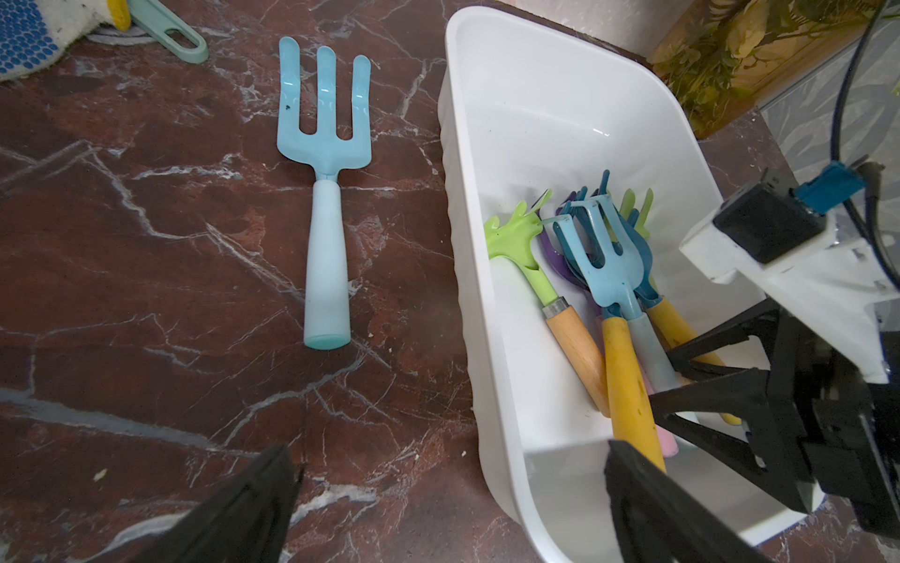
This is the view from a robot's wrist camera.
<question>Sliding the yellow handle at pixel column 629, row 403 straight sideways out of the frame, which way is the shorter trip, right or left?</question>
<answer>right</answer>
<question>Is the yellow handle less or more of a hazard to an arm working on the right side of the view than to one on the left?</question>
<answer>more</answer>
